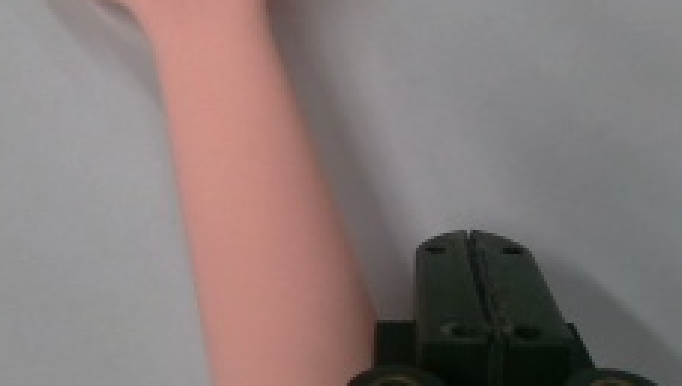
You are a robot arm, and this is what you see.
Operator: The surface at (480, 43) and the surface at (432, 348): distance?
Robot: 72 mm.
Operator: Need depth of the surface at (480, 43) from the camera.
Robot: 125 mm.
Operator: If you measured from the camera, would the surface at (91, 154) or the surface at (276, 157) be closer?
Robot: The surface at (276, 157).
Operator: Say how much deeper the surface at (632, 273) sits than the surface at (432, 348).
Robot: 36 mm.
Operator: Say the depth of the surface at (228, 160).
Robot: 96 mm.
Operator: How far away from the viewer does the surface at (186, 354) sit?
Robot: 118 mm.
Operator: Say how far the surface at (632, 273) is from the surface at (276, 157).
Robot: 64 mm.
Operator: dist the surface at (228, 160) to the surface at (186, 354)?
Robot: 42 mm.
